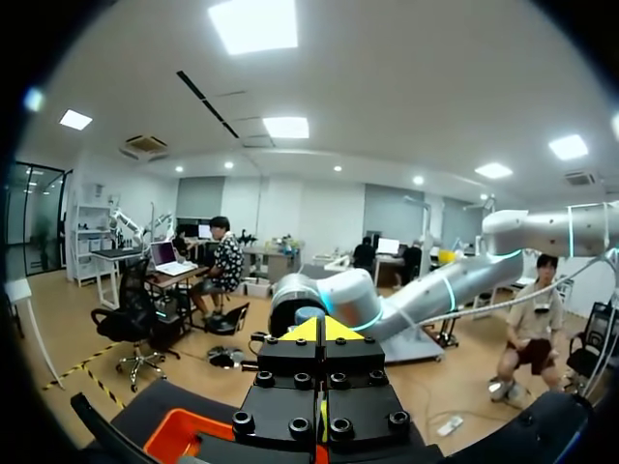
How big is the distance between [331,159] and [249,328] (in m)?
3.09

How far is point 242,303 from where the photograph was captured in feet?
9.41

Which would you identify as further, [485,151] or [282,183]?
[282,183]

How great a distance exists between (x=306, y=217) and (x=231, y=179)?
7.394ft

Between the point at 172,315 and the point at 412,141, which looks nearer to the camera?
the point at 172,315

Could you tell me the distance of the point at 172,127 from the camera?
209.7 centimetres

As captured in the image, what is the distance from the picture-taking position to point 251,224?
4906 mm

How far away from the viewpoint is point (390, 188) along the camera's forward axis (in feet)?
16.57

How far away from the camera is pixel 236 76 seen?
1.37 m

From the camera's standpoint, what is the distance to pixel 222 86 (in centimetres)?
148.5

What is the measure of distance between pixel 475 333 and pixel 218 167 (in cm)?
580.2

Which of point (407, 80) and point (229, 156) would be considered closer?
point (407, 80)

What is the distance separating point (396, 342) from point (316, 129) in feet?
9.56

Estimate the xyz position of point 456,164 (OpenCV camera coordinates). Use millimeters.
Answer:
(2540, -1427, 2980)

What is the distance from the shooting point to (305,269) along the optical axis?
7.563 ft

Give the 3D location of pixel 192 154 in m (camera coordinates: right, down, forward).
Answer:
(-2.453, -1.705, 3.169)

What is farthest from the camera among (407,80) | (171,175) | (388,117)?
(171,175)

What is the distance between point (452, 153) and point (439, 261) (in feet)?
8.23

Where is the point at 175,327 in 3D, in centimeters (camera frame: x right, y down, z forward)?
(-163.6, 97.1, 176.5)

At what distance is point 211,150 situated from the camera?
320.2 centimetres

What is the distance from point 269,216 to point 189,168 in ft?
7.89

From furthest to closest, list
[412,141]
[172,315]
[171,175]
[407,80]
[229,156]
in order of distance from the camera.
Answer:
[171,175]
[229,156]
[412,141]
[172,315]
[407,80]

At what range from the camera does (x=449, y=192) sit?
459.6 cm
